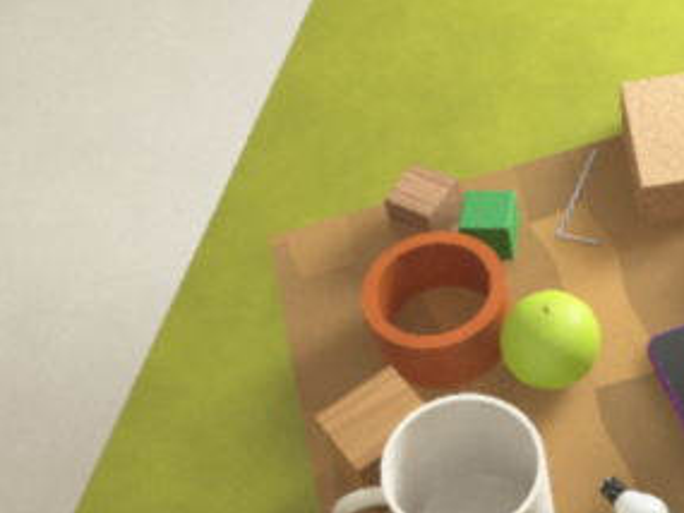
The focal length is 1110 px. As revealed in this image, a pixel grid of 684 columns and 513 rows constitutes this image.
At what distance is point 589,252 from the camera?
77.0cm

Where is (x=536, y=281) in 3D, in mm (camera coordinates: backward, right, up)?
(-764, 134, -17)

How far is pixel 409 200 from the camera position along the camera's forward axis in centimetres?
78.6

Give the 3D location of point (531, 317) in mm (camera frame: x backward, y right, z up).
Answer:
(-677, 116, -37)

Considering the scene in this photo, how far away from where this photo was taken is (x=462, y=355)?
701mm

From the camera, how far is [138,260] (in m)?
1.781

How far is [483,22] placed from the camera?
3.104 ft

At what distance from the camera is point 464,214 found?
0.771 m

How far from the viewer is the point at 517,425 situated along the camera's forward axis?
60.4 centimetres

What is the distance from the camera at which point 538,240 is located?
0.787 m

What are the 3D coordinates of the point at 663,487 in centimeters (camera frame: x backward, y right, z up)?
(-64.6, 19.2, -13.7)

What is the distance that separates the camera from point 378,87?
0.926m
